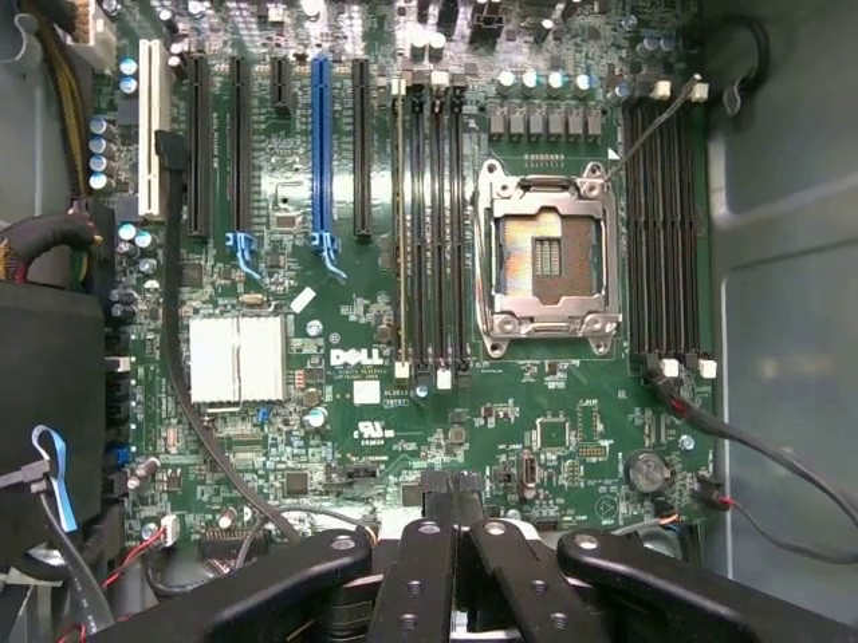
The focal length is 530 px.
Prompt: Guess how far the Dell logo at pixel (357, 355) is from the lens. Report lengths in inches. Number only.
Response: 10.6

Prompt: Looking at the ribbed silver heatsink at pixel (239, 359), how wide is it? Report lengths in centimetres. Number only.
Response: 4.4

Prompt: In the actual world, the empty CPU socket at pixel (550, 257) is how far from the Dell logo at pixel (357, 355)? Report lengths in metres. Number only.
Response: 0.113

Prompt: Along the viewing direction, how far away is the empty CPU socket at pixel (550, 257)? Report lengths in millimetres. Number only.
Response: 277

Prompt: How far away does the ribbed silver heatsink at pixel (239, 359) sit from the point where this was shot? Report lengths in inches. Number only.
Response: 10.1

